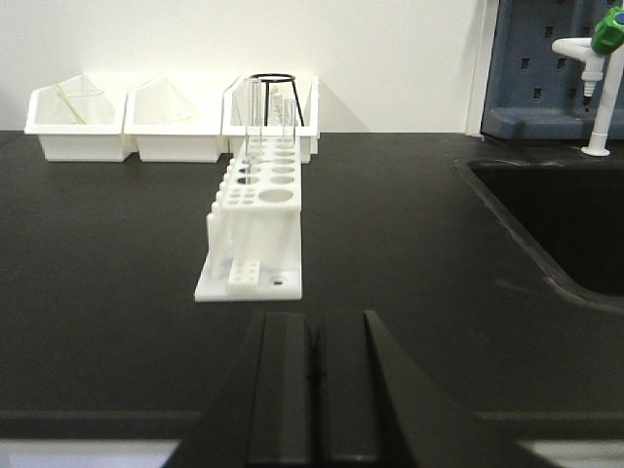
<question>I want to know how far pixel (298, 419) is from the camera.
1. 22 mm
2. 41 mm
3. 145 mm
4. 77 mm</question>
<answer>4.</answer>
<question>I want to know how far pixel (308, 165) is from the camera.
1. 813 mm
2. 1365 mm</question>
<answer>1.</answer>
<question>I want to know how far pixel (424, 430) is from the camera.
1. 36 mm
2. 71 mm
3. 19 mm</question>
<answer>2.</answer>
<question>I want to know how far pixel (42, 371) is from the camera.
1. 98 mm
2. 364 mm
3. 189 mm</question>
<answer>2.</answer>
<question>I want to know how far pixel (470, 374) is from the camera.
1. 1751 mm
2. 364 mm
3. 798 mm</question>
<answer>2.</answer>
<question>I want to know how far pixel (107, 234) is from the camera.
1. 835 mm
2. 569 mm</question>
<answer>2.</answer>
